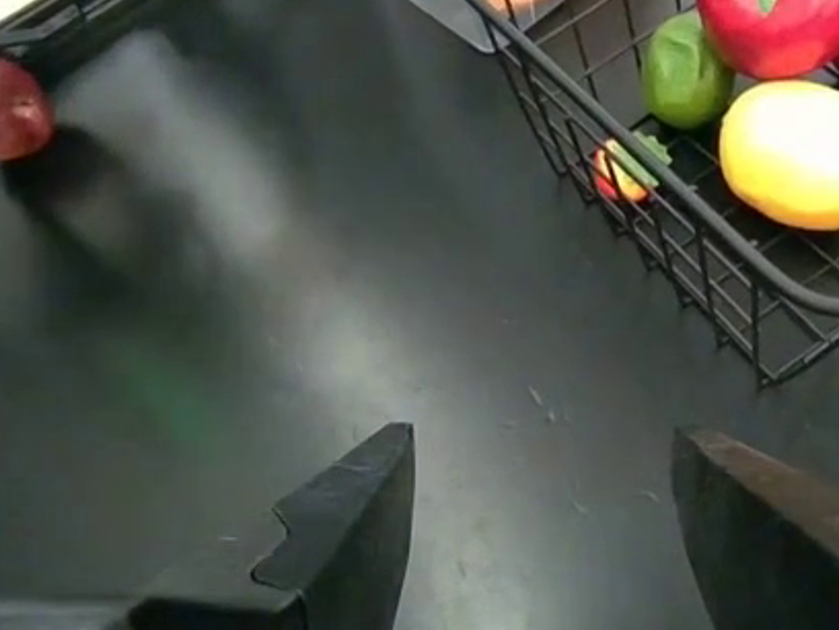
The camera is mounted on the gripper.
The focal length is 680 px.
Teleop check — nudging the hand 5 inches forward, would it still be short of the red tomato at [784, 23]? Reply YES or NO. YES
Teleop check — nudging the hand 20 inches forward, would it still be short of the yellow fruit at [809, 157]? Reply YES or NO. NO
Teleop check — nudging the hand 4 inches forward, would it still be short of the green fruit at [685, 73]? Reply YES or NO. YES
Need to align with the yellow fruit at [809, 157]: what's my horizontal and vertical correction in inches? Approximately 4.5 inches right and 1.3 inches up.
The red tomato at [784, 23] right of the gripper? Reply YES or NO. YES
In the wrist camera image, what side-to-side and up-down translation aligns the tool tip with the green fruit at [685, 73] in inches? I'd say 3.0 inches right and 2.6 inches up.
